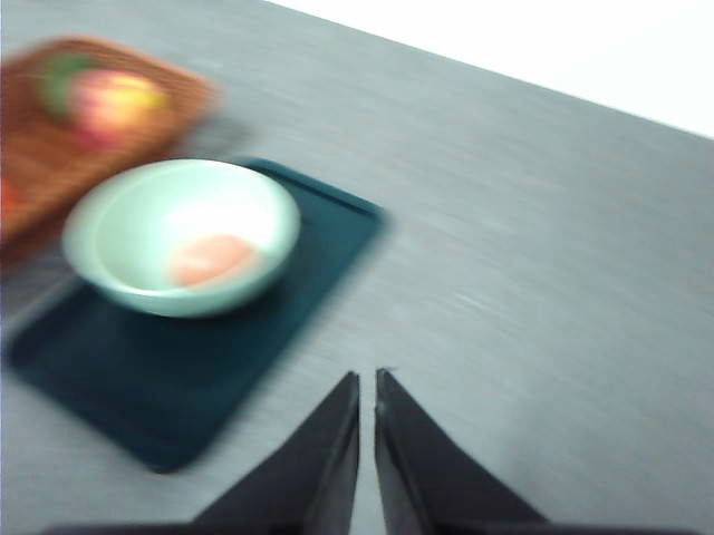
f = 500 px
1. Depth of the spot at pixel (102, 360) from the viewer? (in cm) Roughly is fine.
I'd estimate 33 centimetres.
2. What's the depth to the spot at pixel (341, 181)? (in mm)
Around 485 millimetres.
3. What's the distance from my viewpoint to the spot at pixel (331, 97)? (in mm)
585 millimetres, roughly.
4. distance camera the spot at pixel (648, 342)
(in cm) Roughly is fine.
Approximately 39 centimetres.
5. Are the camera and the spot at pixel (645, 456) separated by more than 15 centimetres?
yes
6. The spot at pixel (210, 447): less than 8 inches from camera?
no
